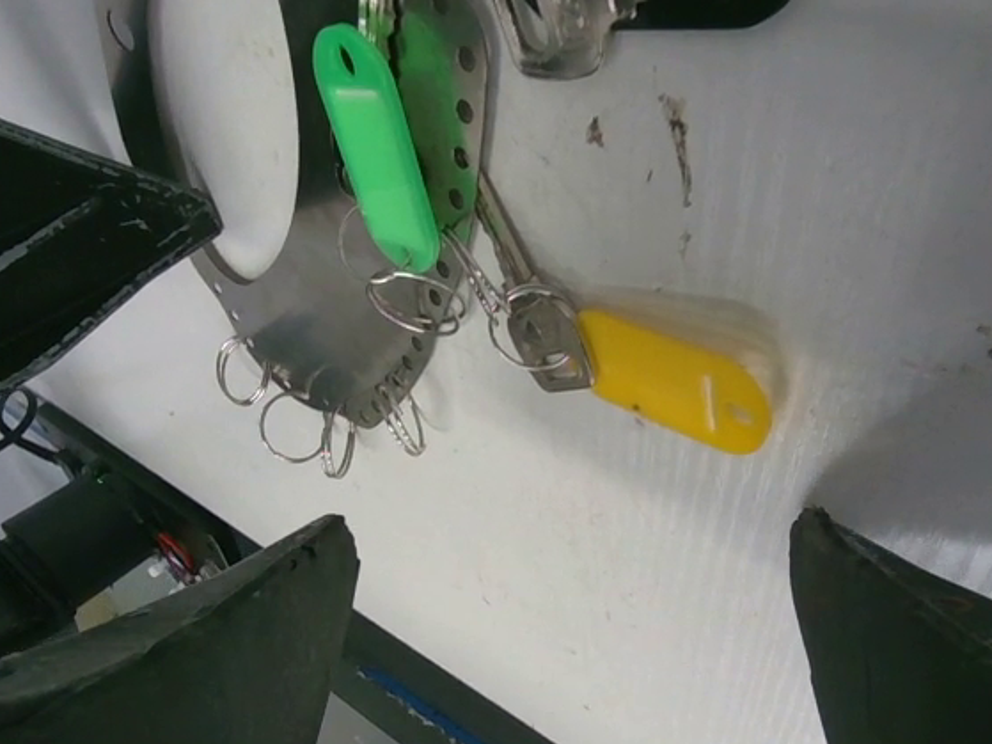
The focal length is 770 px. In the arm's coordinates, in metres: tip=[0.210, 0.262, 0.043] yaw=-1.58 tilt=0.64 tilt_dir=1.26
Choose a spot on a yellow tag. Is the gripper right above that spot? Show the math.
Yellow tag: pixel (662, 377)
Where the gripper would land: (647, 446)
Error right in the image ≈ 0.005 m
Error up in the image ≈ 0.023 m
Image right, in the arm's axes = (cos(yaw), sin(yaw)) = (cos(-1.58), sin(-1.58)) = (-0.009, -1.000)
Image up, in the arm's axes = (-sin(yaw), cos(yaw)) = (1.000, -0.009)
Move = error right × image right + error up × image up = 0.005 × (-0.009, -1.000) + 0.023 × (1.000, -0.009) = (0.023, -0.005) m
New position = tip + move = (0.210, 0.262) + (0.023, -0.005) = (0.233, 0.257) m
Length of the move = √(0.023² + (-0.005)²) = 0.024 m
Lined up (within 0.02 m)? 0.024 ≥ 0.02, so no
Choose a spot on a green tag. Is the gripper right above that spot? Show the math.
Green tag: pixel (354, 79)
Where the gripper would land: (647, 446)
Error right in the image ≈ -0.059 m
Error up in the image ≈ 0.069 m
Image right, in the arm's axes = (cos(yaw), sin(yaw)) = (cos(-1.58), sin(-1.58)) = (-0.009, -1.000)
Image up, in the arm's axes = (-sin(yaw), cos(yaw)) = (1.000, -0.009)
Move = error right × image right + error up × image up = -0.059 × (-0.009, -1.000) + 0.069 × (1.000, -0.009) = (0.070, 0.058) m
New position = tip + move = (0.210, 0.262) + (0.070, 0.058) = (0.280, 0.320) m
Length of the move = √(0.070² + 0.058²) = 0.091 m
Lined up (within 0.02 m)? 0.091 ≥ 0.02, so no
